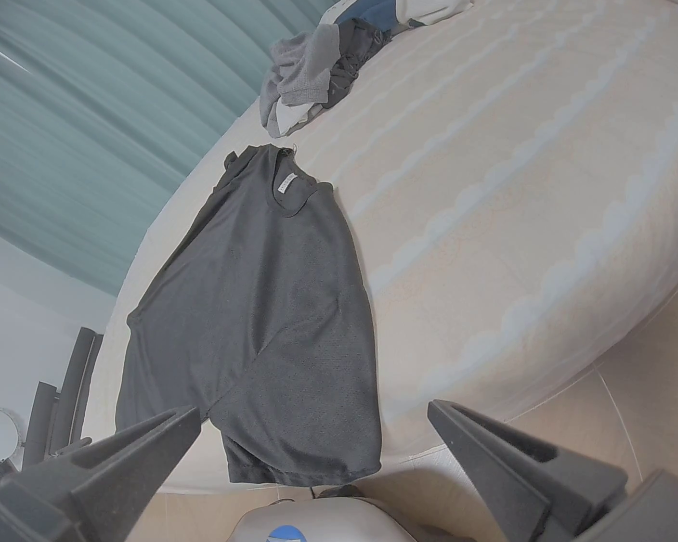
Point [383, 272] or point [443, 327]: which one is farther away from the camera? point [383, 272]
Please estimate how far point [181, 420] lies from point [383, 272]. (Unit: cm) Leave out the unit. 14.4
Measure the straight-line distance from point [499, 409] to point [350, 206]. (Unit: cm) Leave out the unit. 20.4
